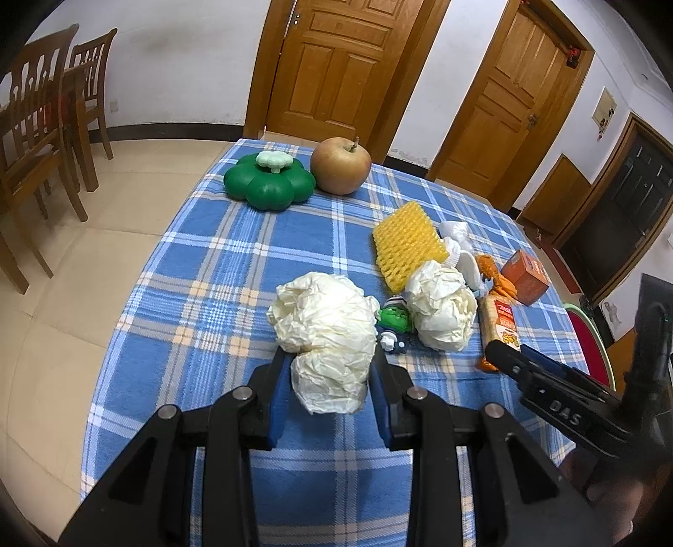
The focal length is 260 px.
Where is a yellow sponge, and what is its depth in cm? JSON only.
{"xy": [407, 240], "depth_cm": 21.4}
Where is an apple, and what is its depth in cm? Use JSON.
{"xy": [340, 164], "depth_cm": 25.5}
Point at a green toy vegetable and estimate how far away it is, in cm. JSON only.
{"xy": [251, 181], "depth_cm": 23.0}
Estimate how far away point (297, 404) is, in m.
0.136
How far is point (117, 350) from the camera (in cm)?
11.7
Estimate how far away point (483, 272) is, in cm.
23.6
